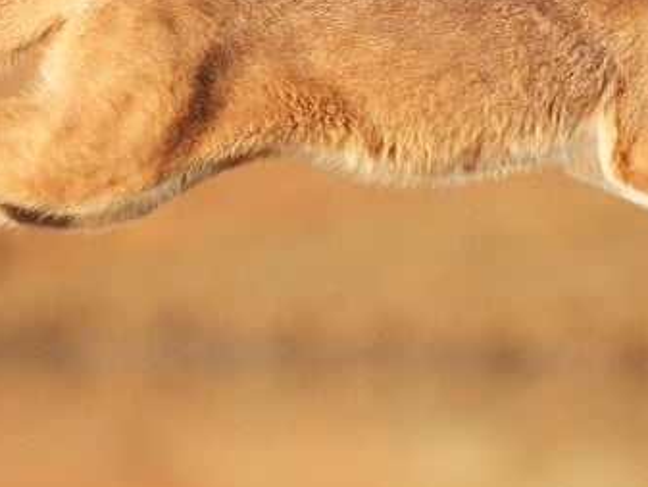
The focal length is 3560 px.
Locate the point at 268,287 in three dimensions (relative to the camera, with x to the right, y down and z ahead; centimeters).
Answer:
(-79, 63, 5040)

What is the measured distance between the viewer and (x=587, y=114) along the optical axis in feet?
47.3

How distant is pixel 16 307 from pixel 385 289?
545 centimetres

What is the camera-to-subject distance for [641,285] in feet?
158

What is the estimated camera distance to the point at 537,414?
152ft

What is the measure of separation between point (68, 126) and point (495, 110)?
69.0 inches

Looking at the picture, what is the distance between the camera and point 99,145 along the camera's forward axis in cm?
1356

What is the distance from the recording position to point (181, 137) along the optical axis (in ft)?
44.6

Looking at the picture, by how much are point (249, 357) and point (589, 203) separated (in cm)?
537

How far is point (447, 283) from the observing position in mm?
49451

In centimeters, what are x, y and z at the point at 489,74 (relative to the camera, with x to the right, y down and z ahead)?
(66, -67, 1413)

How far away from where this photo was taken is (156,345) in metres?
50.8

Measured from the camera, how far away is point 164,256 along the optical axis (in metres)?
51.7

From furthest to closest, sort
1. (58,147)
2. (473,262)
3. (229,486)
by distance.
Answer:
(473,262)
(229,486)
(58,147)

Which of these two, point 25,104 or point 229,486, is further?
point 229,486

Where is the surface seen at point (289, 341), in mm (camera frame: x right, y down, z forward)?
(-484, 1371, 49775)

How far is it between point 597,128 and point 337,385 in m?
34.3

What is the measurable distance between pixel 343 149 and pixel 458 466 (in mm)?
29582

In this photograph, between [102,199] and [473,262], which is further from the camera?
[473,262]

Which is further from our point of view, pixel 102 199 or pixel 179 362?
pixel 179 362

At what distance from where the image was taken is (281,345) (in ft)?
163

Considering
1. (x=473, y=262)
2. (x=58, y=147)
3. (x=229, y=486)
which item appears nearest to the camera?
(x=58, y=147)

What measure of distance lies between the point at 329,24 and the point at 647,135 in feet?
4.82
